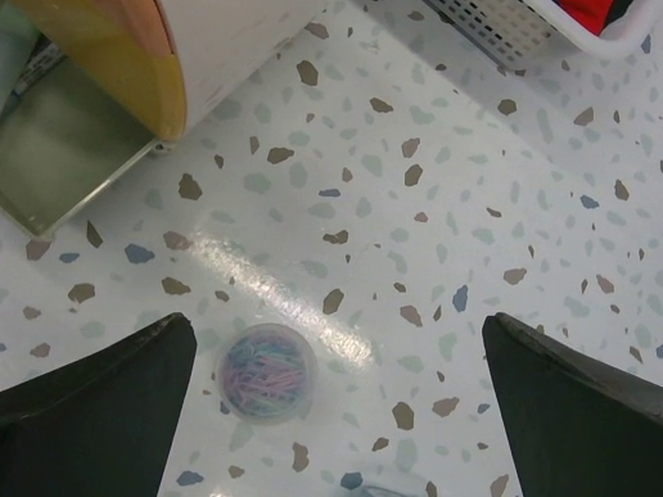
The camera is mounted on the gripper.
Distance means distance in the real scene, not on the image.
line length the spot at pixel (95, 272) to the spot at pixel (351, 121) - 21.2 centimeters
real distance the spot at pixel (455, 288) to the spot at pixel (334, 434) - 14.3 centimeters
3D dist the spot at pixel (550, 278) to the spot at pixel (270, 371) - 24.8 centimeters
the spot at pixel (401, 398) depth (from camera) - 36.5 centimeters
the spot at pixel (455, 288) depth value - 39.0 centimeters
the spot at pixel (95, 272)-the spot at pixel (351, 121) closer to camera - the spot at pixel (95, 272)
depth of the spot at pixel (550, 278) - 41.3 centimeters
